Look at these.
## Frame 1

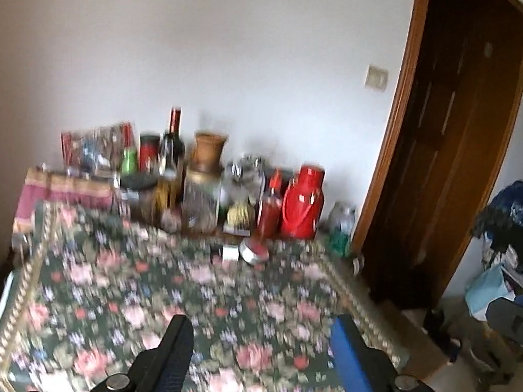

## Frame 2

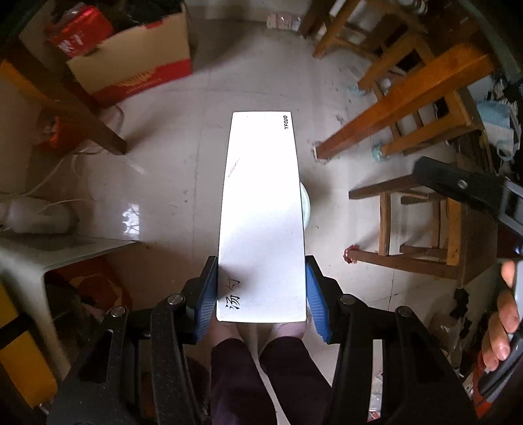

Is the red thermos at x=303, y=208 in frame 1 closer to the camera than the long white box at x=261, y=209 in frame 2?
No
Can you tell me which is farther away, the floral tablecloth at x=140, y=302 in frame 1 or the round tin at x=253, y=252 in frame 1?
The round tin
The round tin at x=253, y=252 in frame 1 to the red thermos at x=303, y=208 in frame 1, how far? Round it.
7 inches
